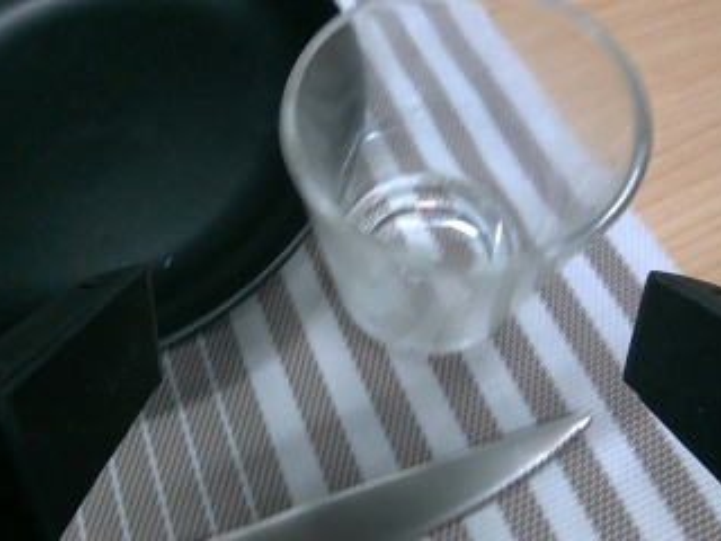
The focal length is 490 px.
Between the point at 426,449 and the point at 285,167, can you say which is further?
the point at 285,167

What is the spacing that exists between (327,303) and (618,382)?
9.9cm

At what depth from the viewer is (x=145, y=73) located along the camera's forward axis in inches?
8.18

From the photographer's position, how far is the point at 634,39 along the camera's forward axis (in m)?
0.22

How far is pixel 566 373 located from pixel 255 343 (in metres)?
0.10

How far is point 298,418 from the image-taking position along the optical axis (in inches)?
6.23

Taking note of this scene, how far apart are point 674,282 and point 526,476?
0.09m

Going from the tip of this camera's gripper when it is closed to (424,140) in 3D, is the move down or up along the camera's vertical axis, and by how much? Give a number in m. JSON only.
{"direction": "up", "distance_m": 0.053}

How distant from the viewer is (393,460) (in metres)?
0.15

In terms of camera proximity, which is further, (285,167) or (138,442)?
(285,167)

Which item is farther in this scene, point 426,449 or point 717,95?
point 717,95

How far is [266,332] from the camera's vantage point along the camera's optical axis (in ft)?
0.56

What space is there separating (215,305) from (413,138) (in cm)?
8.6

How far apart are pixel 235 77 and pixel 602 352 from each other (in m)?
0.18

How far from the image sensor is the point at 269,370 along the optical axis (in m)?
0.16

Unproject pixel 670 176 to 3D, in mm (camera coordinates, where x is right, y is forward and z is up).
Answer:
(118, 189, 36)

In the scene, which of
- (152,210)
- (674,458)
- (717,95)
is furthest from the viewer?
(717,95)

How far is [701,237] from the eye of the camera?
17.9cm

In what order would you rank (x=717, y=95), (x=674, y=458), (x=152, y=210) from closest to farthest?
(x=674, y=458) → (x=152, y=210) → (x=717, y=95)

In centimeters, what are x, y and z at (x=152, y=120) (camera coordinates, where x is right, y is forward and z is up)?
(-8.6, 19.8, 6.2)

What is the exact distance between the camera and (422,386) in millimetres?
161

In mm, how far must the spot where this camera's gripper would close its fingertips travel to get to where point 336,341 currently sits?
58

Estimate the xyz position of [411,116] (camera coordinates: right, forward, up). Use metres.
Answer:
(0.016, 0.157, 0.049)

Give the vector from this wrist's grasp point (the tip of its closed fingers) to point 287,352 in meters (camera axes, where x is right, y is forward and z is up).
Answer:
(-0.032, 0.053, -0.021)

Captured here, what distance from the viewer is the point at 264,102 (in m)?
0.20

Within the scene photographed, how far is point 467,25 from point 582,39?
29 mm

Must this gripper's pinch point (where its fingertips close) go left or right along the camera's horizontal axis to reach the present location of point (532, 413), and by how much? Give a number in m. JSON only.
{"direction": "right", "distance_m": 0.048}
